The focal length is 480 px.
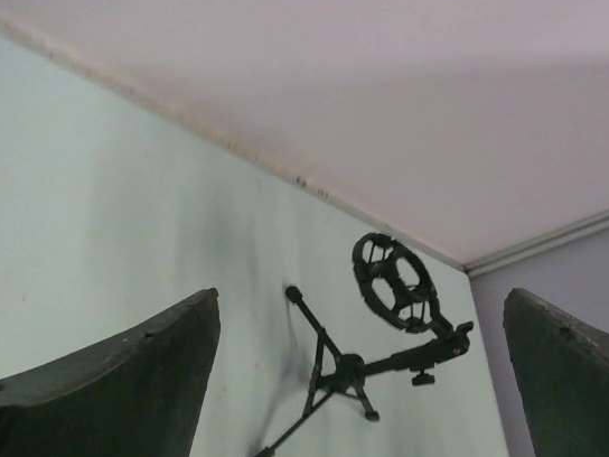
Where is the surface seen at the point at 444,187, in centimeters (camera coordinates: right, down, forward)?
(22.3, -6.5, 74.4)

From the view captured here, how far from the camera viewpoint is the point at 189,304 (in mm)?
132

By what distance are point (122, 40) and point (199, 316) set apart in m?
0.425

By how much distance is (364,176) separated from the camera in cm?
70.2

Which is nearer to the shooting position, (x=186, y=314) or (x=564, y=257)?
(x=186, y=314)

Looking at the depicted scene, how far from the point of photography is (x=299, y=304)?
1.822ft

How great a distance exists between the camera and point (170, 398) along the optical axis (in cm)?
11.5

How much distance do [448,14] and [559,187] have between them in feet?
1.455

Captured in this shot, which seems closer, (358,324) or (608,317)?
(358,324)

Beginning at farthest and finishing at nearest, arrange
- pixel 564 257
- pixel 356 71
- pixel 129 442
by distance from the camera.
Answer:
pixel 564 257, pixel 356 71, pixel 129 442

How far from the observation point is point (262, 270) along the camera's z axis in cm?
55.4

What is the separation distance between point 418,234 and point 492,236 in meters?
0.161

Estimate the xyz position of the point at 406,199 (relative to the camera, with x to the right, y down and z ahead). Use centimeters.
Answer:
(16.7, -4.6, 77.0)

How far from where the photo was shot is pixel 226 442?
17.20 inches

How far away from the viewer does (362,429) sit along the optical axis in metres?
0.570

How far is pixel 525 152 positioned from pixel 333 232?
30.4 centimetres

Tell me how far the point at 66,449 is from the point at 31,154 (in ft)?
1.303

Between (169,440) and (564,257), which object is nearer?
(169,440)

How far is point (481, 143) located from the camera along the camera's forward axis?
2.124ft

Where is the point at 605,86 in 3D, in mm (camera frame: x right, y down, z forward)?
(373, -177, 556)

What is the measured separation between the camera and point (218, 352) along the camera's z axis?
47.1 centimetres

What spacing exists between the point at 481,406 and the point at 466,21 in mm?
645

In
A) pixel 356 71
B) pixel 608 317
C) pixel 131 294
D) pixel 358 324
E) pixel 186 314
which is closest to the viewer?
pixel 186 314
